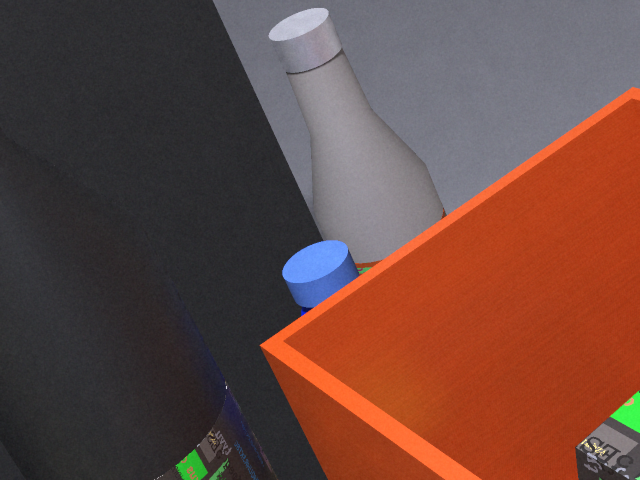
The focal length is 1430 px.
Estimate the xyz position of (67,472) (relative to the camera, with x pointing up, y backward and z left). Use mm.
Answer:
(-87, -532, 94)

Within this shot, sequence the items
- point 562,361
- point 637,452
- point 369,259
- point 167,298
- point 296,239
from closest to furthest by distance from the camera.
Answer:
point 167,298 → point 637,452 → point 562,361 → point 369,259 → point 296,239

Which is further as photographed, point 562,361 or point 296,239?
point 296,239

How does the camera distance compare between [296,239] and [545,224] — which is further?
[296,239]

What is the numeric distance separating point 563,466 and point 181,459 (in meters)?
0.20

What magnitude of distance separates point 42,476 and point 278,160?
46.9 centimetres

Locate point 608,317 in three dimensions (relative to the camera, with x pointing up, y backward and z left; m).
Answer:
(-0.034, -0.635, -0.128)

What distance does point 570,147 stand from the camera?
1.962ft

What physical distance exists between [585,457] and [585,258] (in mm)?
90

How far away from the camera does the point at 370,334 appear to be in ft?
1.88

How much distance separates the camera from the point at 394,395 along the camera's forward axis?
587 millimetres

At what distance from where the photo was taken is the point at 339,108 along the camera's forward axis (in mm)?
664

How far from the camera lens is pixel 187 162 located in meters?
0.93

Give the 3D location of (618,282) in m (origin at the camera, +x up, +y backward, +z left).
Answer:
(-0.019, -0.632, -0.132)

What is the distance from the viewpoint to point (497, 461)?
62.5 cm

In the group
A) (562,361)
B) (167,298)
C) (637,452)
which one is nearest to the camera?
(167,298)

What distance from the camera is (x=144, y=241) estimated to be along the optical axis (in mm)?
532

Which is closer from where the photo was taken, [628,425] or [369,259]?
[628,425]

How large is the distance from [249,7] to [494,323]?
351.7cm

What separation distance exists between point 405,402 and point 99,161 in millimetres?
357

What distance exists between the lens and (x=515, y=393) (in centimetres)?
62.0

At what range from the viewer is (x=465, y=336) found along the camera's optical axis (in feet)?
1.96

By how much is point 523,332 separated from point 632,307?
6.0 centimetres
